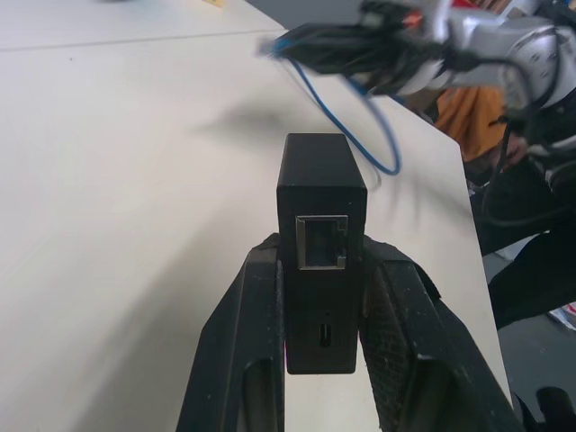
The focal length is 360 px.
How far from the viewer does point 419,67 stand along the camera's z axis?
0.841ft

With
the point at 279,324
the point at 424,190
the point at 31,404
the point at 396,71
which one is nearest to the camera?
the point at 279,324

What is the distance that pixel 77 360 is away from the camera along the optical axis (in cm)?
12.5

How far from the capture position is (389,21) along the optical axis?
24.4 centimetres

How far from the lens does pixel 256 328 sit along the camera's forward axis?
6.2 centimetres

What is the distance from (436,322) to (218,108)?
28.2 cm

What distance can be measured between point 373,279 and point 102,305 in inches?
4.63

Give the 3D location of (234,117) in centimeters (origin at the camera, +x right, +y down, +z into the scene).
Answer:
(-4.7, -8.8, 31.0)

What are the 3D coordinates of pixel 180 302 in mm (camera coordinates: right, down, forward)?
(-49, 39, 162)

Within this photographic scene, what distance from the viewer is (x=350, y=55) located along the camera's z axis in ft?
0.793

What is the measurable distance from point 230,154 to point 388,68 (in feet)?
0.429

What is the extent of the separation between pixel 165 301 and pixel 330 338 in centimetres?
9.7

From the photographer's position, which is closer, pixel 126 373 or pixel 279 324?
pixel 279 324

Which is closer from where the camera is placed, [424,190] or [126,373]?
[126,373]

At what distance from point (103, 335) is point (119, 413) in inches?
1.18

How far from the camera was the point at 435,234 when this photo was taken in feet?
1.112

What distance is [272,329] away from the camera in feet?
0.202

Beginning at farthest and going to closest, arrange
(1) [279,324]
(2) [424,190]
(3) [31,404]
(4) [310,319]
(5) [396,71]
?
(2) [424,190], (5) [396,71], (3) [31,404], (4) [310,319], (1) [279,324]

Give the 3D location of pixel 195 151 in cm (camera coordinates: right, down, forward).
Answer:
(-6.5, -4.6, 24.9)

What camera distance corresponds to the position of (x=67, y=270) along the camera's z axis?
5.74 inches

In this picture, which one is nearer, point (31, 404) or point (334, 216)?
point (334, 216)

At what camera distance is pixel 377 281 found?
0.074 m

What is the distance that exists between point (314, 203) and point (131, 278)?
0.116 meters
